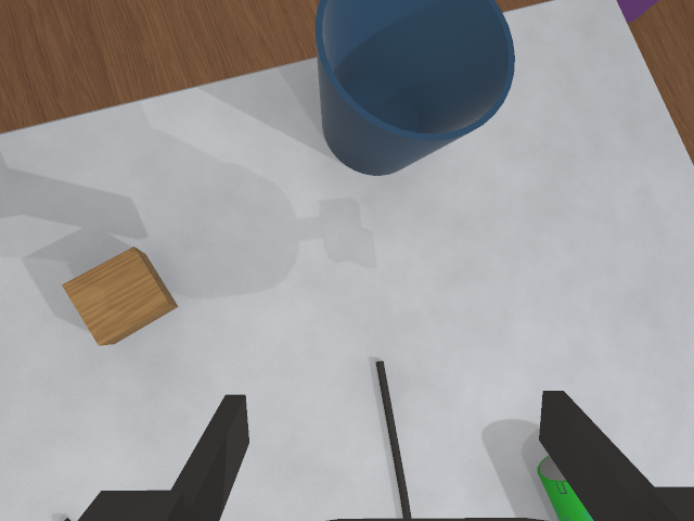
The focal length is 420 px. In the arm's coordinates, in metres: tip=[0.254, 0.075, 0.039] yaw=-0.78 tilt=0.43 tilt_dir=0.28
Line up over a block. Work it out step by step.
Block: at (119, 296)
Where the gripper would land: (334, 376)
Gap right in the image ≈ -0.104 m
Gap up in the image ≈ 0.042 m
Image right, in the arm's axes = (cos(yaw), sin(yaw)) = (cos(-0.78), sin(-0.78)) = (0.711, -0.703)
Image up, in the arm's axes = (-sin(yaw), cos(yaw)) = (0.703, 0.711)
Move = gap right × image right + gap up × image up = -0.104 × (0.711, -0.703) + 0.042 × (0.703, 0.711) = (-0.044, 0.103) m
New position = tip + move = (0.254, 0.075) + (-0.044, 0.103) = (0.210, 0.178) m
Distance to move = √((-0.044)² + 0.103²) = 0.112 m
Lined up before the move (within 0.02 m)? 0.112 ≥ 0.02, so no
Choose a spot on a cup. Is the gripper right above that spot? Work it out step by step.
Cup: at (408, 76)
Where the gripper would land: (334, 376)
Gap right in the image ≈ 0.043 m
Gap up in the image ≈ 0.172 m
Image right, in the arm's axes = (cos(yaw), sin(yaw)) = (cos(-0.78), sin(-0.78)) = (0.711, -0.703)
Image up, in the arm's axes = (-sin(yaw), cos(yaw)) = (0.703, 0.711)
Move = gap right × image right + gap up × image up = 0.043 × (0.711, -0.703) + 0.172 × (0.703, 0.711) = (0.151, 0.092) m
New position = tip + move = (0.254, 0.075) + (0.151, 0.092) = (0.405, 0.167) m
Distance to move = √(0.151² + 0.092²) = 0.177 m
Lined up (within 0.02 m)? 0.177 ≥ 0.02, so no
